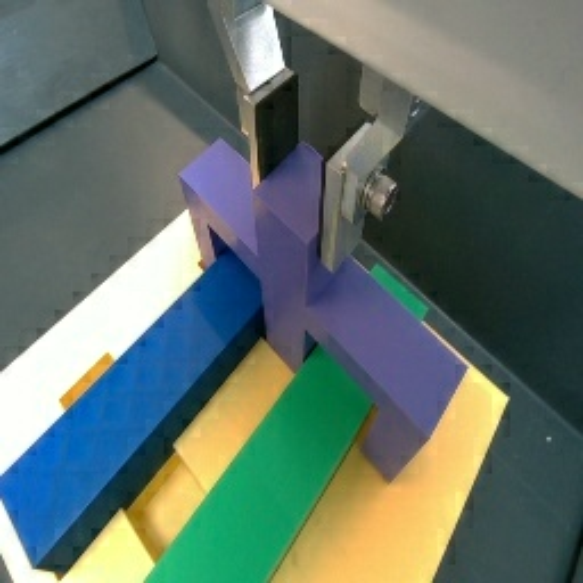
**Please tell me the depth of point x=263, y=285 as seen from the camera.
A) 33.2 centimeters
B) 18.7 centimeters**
B

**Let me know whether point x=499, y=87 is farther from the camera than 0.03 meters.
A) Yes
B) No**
A

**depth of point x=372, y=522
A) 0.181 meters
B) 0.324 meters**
A

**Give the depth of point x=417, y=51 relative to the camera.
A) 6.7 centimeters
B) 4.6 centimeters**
A

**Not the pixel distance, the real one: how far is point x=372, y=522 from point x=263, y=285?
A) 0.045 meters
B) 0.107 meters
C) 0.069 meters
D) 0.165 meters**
B

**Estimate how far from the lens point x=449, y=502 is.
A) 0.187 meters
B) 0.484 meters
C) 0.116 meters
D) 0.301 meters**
A

